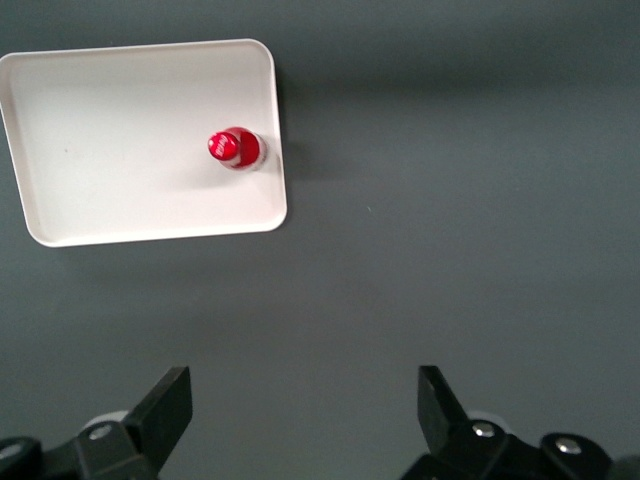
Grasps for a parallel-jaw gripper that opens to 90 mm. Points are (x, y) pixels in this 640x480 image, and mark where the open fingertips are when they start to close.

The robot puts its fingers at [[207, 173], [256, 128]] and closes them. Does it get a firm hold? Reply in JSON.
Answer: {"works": true}

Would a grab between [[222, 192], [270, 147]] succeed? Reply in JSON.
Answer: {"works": false, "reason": "misses"}

